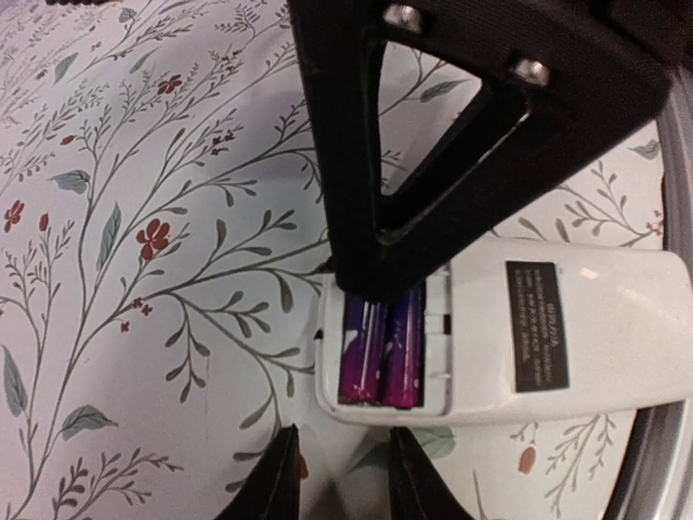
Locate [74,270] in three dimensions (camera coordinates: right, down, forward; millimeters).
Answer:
(-107, 6, 120)

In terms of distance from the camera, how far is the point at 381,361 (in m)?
0.091

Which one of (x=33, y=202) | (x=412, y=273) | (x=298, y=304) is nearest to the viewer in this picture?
(x=412, y=273)

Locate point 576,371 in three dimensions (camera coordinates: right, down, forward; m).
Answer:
(0.064, 0.032, 0.084)

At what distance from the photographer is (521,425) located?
3.77 inches

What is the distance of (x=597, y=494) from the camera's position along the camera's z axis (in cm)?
8.4

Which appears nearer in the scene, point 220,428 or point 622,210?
point 220,428

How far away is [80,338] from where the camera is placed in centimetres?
10.9

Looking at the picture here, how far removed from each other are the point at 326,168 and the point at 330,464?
0.080 metres

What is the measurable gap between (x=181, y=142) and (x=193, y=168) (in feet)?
0.057

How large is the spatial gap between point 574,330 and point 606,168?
9.1 centimetres

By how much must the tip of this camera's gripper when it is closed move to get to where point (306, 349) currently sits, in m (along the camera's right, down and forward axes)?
(-0.011, -0.024, 0.014)

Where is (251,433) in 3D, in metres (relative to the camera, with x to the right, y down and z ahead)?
(-0.027, 0.052, 0.098)

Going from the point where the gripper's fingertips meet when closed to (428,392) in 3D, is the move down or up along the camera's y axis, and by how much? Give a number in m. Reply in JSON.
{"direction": "up", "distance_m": 0.017}

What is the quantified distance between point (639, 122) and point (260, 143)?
12.7 centimetres

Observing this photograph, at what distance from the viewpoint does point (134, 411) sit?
0.100 m

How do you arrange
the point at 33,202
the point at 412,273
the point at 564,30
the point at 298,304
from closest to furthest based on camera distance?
1. the point at 564,30
2. the point at 412,273
3. the point at 298,304
4. the point at 33,202

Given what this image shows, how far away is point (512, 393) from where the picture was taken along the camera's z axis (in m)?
0.084

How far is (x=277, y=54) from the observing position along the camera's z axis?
16.3cm

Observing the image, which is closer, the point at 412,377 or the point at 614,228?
the point at 412,377

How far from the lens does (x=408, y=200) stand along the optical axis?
9.6 cm

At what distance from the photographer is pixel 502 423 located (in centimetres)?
8.5

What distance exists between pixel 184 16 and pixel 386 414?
0.800 feet

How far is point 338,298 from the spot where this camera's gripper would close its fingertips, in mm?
41

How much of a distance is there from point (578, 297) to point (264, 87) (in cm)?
14.9

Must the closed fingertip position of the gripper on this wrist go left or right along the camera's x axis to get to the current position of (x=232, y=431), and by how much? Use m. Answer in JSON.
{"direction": "left", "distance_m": 0.033}

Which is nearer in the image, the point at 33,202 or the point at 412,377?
the point at 412,377
